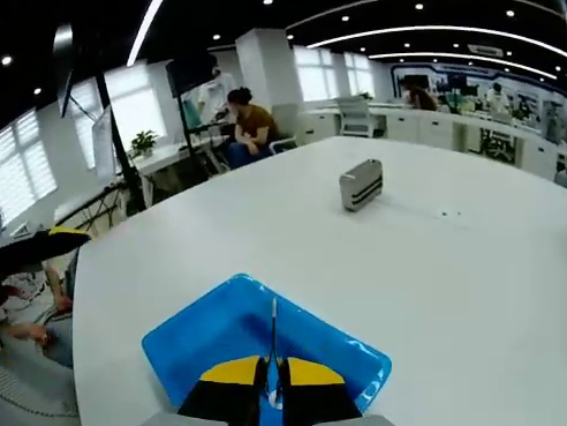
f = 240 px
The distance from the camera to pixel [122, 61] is 9.3 ft.
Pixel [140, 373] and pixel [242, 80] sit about 16.1 ft from each other.
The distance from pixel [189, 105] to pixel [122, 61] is 9.4 ft.
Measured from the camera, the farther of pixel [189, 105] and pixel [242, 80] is pixel [242, 80].
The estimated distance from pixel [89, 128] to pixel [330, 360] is 14.3 ft.
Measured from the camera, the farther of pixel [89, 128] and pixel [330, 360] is pixel [89, 128].
